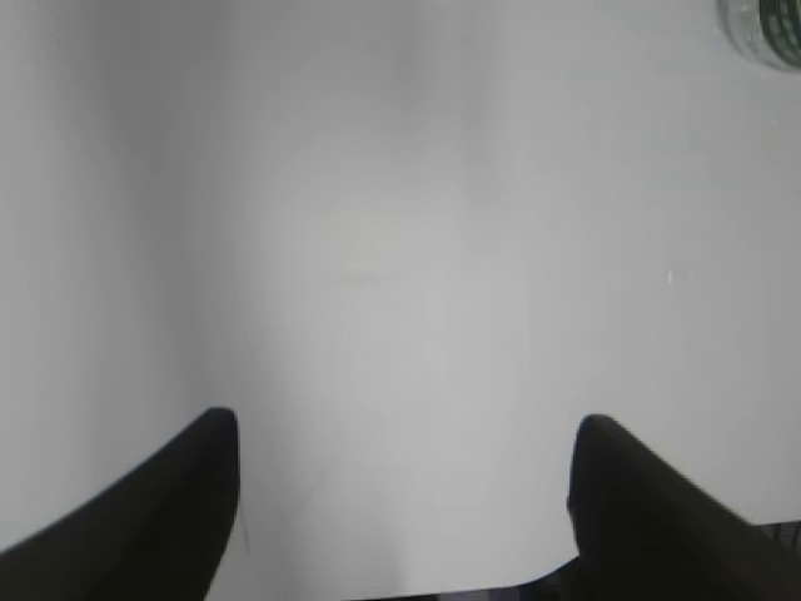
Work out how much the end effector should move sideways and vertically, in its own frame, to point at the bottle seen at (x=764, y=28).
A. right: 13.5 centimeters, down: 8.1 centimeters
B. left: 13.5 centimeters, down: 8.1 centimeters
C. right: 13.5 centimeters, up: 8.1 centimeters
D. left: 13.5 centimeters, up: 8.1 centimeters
C.
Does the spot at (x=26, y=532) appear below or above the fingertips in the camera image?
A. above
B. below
B.
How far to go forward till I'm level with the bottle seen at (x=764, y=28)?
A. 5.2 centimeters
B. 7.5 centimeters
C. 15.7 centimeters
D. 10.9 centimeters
C.
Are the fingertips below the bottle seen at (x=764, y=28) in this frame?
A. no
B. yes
B.
